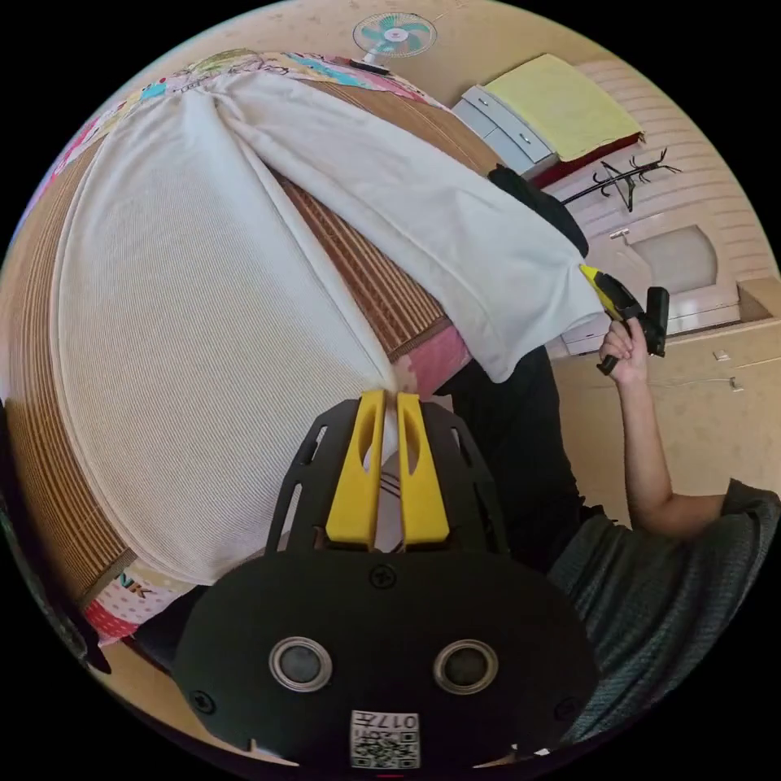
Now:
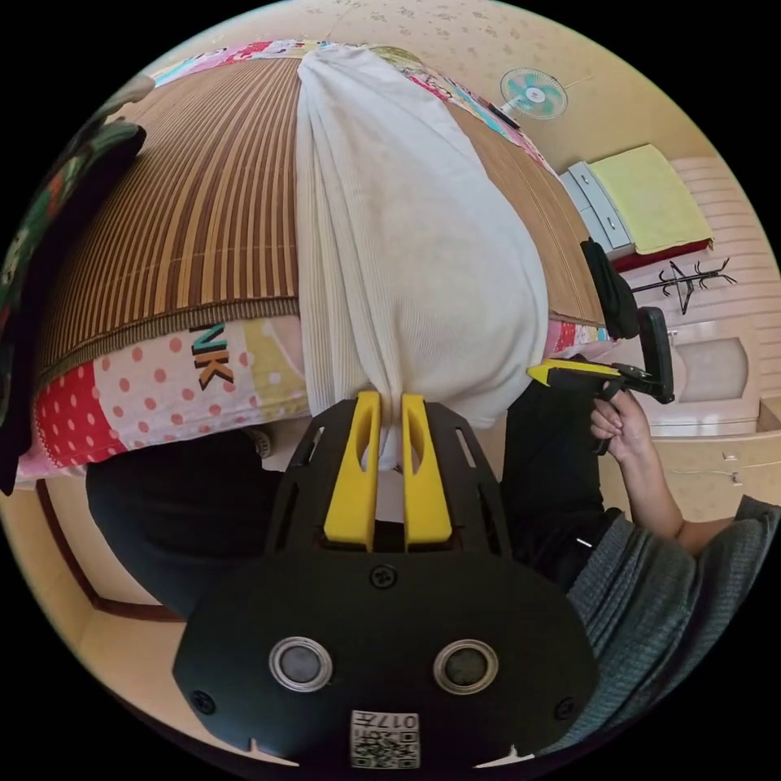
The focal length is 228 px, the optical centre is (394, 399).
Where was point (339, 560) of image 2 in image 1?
on the gripper
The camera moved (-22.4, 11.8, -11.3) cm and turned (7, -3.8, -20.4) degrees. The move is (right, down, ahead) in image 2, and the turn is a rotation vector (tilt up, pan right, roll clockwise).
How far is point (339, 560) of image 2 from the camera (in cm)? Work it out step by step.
Same point in image 1: it moves with the camera, so can't triangulate
Estimated depth ~ 4.9 cm
